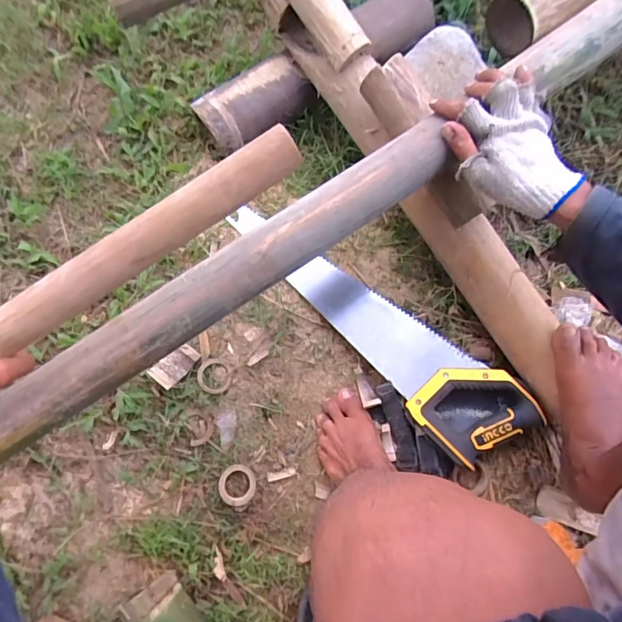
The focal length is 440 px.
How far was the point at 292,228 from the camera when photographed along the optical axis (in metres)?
0.477

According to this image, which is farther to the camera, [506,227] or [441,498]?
[506,227]

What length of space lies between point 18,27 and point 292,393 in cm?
82.8

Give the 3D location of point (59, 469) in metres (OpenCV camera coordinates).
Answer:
(-0.370, 0.233, 0.645)

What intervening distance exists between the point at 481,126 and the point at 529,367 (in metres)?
0.336

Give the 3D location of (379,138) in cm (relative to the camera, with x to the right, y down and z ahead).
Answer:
(9.9, -25.1, 63.9)

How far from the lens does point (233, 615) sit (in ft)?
1.969

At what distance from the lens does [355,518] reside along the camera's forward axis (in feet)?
0.621

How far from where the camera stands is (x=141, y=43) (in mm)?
795

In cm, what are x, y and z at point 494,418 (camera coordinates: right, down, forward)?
(25.6, 15.1, 61.4)

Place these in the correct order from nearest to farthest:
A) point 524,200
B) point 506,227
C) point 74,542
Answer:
1. point 524,200
2. point 74,542
3. point 506,227

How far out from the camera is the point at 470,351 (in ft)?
2.199

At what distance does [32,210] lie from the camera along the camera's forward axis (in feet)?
2.350

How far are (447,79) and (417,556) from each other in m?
0.738

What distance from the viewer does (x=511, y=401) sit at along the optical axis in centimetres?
63.0

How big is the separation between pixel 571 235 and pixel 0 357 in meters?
0.562

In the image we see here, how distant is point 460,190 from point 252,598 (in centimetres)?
61.5

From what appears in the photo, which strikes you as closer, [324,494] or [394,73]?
[394,73]

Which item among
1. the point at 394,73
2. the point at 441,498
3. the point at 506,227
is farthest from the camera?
the point at 506,227

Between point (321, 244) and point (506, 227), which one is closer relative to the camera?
point (321, 244)

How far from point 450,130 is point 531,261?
0.351 meters

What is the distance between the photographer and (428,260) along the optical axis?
70.0 centimetres

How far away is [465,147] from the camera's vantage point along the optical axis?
470mm
